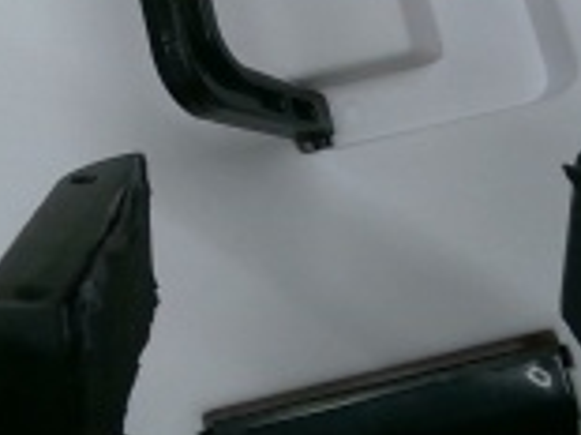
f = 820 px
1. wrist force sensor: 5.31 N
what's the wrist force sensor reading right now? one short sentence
the wrist force sensor reads 5.31 N.
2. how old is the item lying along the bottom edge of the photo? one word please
unknown
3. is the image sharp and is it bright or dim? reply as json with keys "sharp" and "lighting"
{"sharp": false, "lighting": "dim"}
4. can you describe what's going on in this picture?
it's a close-up view of a pale, whitish surface with a few dark items around the edges. there's a curved black piece at the top by a raised white shape, and a dark, glossy item with a small light oval mark on it at the bottom right. dark gripper fingers poke in from the left and right sides.
5. what is distance of the point at [395, 433] to the camera
(Unit: mm)
159 mm
